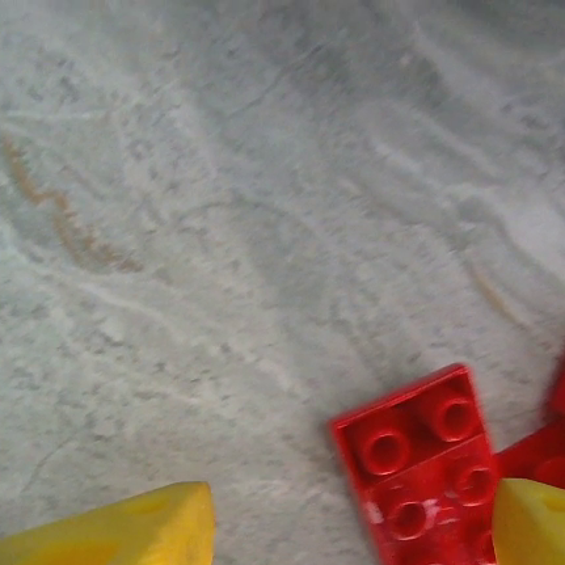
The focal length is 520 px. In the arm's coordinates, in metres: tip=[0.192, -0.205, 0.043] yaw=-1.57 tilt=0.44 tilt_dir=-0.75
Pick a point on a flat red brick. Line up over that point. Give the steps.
Flat red brick: at (424, 485)
Going straight down, the gripper lands at: (311, 447)
Gap right in the image ~ 0.020 m
Gap up in the image ~ -0.003 m
Image right, in the arm's axes = (cos(yaw), sin(yaw)) = (cos(-1.57), sin(-1.57)) = (0.001, -1.000)
Image up, in the arm's axes = (-sin(yaw), cos(yaw)) = (1.000, 0.001)
Move = gap right * image right + gap up * image up = 0.020 * (0.001, -1.000) + (-0.003) * (1.000, 0.001) = (-0.003, -0.020) m
New position = tip + move = (0.192, -0.205) + (-0.003, -0.020) = (0.189, -0.225) m
Length of the move = sqrt((-0.003)**2 + (-0.020)**2) = 0.02022 m
Lined up before moving (within 0.02 m)? 0.02022 >= 0.02, so no
